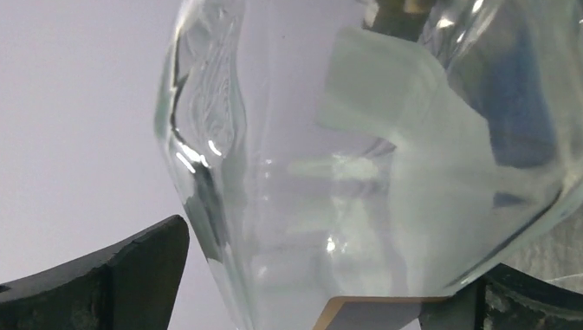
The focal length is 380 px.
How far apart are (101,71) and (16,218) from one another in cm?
25.1

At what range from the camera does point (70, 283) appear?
82 mm

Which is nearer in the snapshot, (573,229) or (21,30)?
(573,229)

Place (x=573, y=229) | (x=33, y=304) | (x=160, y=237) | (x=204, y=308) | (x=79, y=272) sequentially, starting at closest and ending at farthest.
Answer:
(x=33, y=304) → (x=79, y=272) → (x=160, y=237) → (x=573, y=229) → (x=204, y=308)

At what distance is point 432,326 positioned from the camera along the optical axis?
0.114 m

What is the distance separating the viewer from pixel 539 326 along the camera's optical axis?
61 mm

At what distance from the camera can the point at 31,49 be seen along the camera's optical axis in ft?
1.866

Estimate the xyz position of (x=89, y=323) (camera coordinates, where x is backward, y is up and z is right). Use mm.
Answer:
(-84, -36, -45)

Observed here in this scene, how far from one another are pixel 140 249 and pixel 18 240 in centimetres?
58.7

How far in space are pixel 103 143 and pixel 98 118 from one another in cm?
3.8

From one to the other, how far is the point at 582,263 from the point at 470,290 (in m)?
0.325

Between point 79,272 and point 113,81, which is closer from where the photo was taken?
point 79,272

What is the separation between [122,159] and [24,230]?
179mm

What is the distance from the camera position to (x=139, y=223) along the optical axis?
56.0cm

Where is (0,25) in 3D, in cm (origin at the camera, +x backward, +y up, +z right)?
(-56.7, 20.0, -41.8)

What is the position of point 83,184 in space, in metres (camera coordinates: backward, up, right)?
(-0.572, -0.029, -0.309)

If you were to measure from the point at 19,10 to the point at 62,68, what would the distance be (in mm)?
98

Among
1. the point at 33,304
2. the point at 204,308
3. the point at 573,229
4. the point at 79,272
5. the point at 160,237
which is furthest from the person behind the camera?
the point at 204,308

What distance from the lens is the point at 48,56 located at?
56.9cm

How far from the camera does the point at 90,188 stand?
1.869 feet

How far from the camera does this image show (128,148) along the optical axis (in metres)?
0.566

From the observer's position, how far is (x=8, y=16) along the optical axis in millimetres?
566

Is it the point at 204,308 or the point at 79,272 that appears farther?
the point at 204,308
